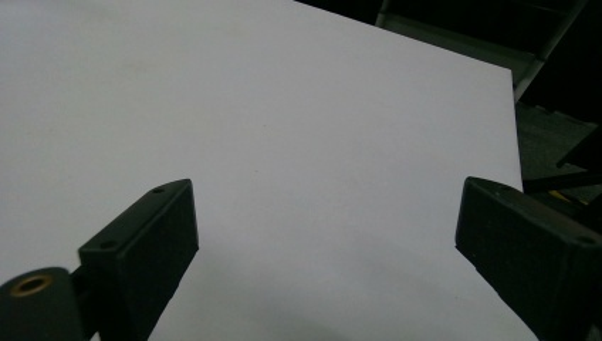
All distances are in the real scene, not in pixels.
Going straight from the spot at column 571, row 304 to the spot at column 135, row 162 covers nineteen centimetres.
In the real scene, the spot at column 239, row 84 and the spot at column 280, row 17 are separated by nineteen centimetres, point to point.
Relative to the spot at column 571, row 304, the spot at column 135, row 162 is further back by eleven centimetres.
